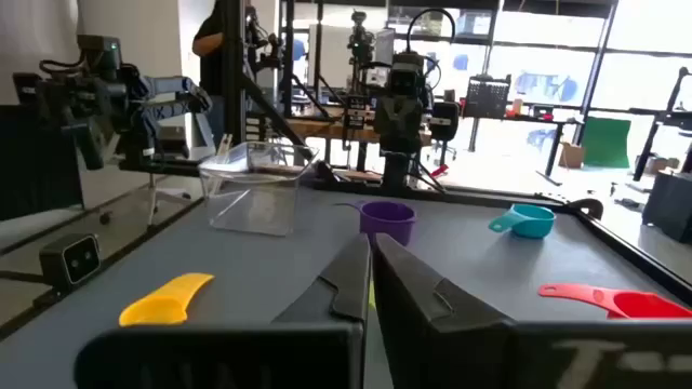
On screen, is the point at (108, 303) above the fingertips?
No.
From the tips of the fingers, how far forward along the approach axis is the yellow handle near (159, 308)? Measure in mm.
174 mm or so.
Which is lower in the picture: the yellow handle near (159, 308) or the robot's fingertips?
In the picture, the yellow handle near (159, 308) appears lower than the robot's fingertips.
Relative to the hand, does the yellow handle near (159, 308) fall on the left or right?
Left, judging by the image.
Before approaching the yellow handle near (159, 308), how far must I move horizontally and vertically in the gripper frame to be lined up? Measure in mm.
It's 184 mm to the left and 159 mm down in the gripper's frame.
